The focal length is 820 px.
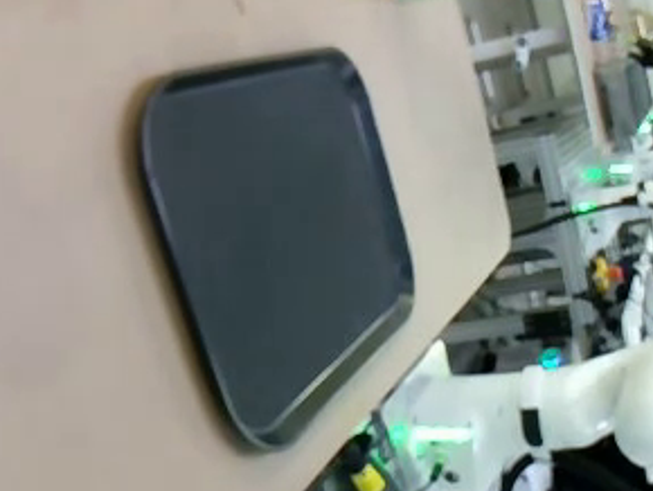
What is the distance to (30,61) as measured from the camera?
432mm

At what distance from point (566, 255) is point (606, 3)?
2.786 feet

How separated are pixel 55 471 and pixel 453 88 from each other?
2.573 feet

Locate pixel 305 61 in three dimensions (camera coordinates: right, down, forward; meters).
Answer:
(-0.021, -0.157, 0.692)

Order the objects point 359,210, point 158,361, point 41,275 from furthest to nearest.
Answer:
point 359,210
point 158,361
point 41,275

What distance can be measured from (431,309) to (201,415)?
40.3 cm

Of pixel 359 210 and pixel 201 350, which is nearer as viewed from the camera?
pixel 201 350

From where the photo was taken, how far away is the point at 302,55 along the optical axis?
2.206ft

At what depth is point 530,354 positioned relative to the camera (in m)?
2.876

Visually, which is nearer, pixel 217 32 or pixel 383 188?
pixel 217 32

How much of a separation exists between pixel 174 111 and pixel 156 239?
0.296 feet

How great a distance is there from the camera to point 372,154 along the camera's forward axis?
786 millimetres

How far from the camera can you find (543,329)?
275.3cm

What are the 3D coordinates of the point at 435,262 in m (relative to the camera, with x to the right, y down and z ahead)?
(0.118, 0.018, 0.891)

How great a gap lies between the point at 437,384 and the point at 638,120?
1.624 metres

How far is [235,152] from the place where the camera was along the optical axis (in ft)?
1.944

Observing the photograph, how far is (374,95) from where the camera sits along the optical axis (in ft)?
2.714

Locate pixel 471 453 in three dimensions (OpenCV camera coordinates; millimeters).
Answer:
(189, 273, 1041)

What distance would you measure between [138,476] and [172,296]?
115 mm

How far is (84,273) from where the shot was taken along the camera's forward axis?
1.453ft

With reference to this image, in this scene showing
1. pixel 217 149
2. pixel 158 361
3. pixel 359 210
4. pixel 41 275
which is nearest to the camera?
pixel 41 275

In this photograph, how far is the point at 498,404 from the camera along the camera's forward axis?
1028 millimetres

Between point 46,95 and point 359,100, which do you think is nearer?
point 46,95
